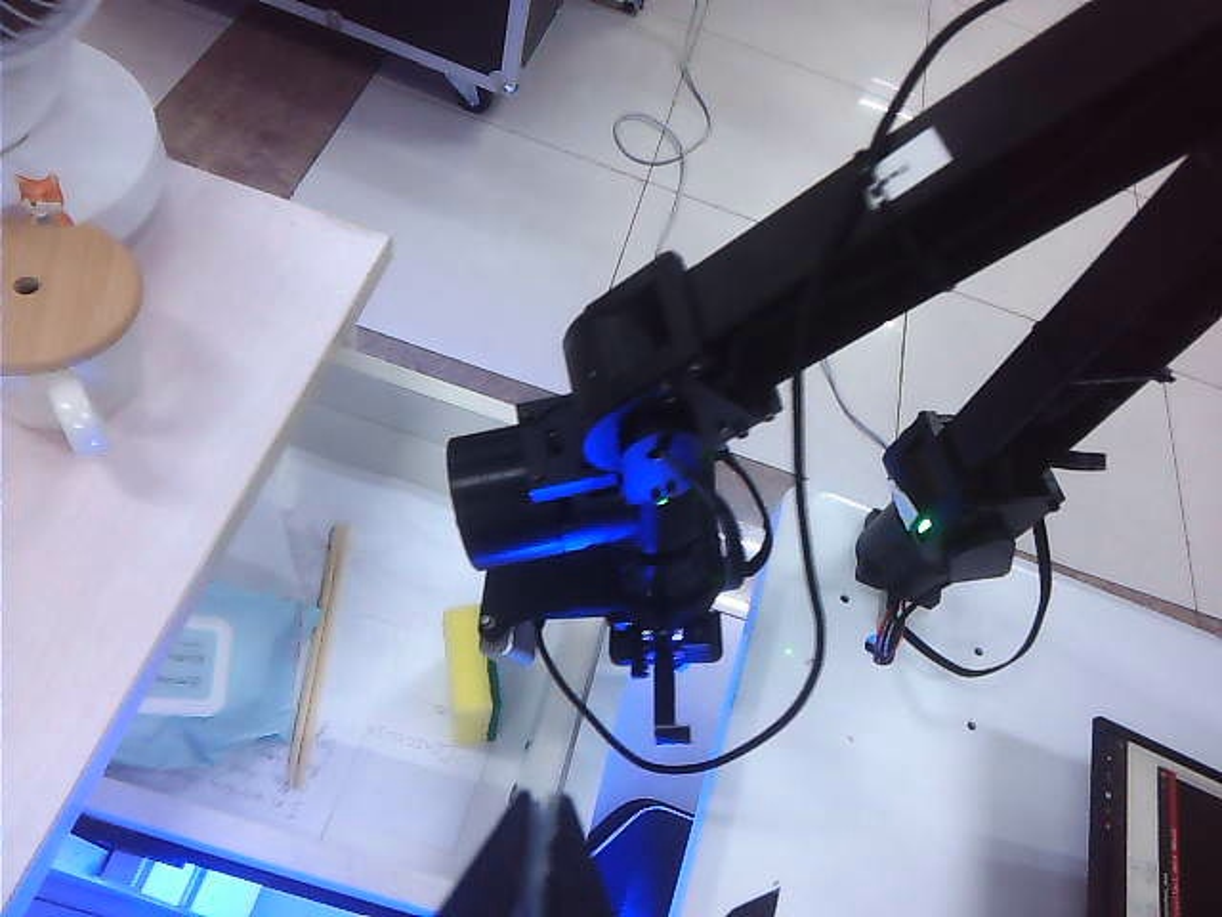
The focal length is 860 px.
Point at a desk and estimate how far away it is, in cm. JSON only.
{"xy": [170, 497], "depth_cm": 49.5}
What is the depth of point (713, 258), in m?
0.299
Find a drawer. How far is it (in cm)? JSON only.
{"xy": [384, 629], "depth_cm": 65.0}
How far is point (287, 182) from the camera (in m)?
1.613
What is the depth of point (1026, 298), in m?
1.921
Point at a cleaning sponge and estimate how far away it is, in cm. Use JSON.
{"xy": [464, 673], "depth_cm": 54.8}
